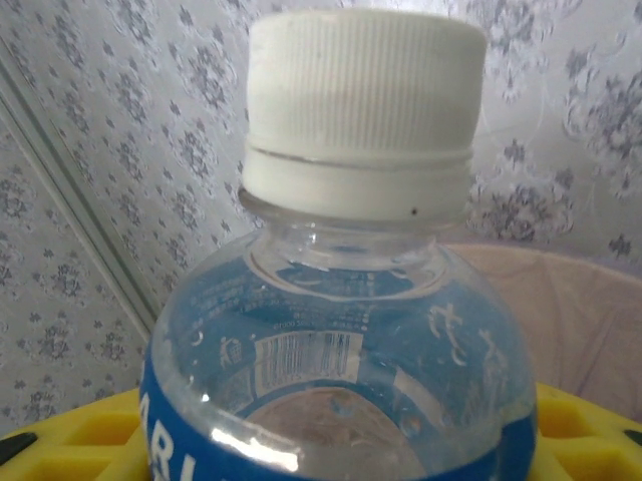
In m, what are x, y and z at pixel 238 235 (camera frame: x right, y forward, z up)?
(-0.092, 0.427, 0.005)

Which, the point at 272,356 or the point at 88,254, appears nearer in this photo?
the point at 272,356

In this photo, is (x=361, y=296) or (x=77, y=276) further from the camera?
(x=77, y=276)

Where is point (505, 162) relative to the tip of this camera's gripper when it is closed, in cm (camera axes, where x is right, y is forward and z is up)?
(11.4, 15.3, 8.5)

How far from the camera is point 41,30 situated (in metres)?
0.40

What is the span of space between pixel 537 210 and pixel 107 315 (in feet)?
1.96

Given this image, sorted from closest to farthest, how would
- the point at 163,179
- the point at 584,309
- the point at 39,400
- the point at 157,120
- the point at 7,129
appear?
1. the point at 584,309
2. the point at 157,120
3. the point at 163,179
4. the point at 7,129
5. the point at 39,400

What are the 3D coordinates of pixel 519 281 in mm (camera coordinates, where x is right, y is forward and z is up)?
(112, 222, -23)

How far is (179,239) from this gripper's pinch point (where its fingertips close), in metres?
0.44

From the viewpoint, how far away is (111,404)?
0.07 meters

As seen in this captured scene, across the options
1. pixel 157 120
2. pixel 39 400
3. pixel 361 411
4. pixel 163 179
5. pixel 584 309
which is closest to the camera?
pixel 361 411

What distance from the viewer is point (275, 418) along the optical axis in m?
0.06

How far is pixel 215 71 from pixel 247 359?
1.018 feet

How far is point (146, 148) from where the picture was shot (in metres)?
0.42

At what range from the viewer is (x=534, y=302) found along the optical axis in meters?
0.22

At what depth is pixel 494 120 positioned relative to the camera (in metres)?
0.24

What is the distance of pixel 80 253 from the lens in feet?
1.84

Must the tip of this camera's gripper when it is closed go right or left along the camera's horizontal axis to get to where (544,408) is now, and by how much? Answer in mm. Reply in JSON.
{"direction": "right", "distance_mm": 39}

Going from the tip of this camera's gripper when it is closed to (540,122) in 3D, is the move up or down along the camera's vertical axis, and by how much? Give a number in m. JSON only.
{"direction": "up", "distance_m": 0.104}

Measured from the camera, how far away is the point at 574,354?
0.22 m

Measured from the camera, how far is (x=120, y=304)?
61.3 cm

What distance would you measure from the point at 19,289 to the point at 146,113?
1.006 feet

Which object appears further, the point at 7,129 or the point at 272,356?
the point at 7,129

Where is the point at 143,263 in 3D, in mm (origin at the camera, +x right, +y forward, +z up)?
(-266, 583, -33)

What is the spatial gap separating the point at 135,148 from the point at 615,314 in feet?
1.48

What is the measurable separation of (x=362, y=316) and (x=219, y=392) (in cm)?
2.8

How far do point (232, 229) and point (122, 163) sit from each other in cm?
16.6
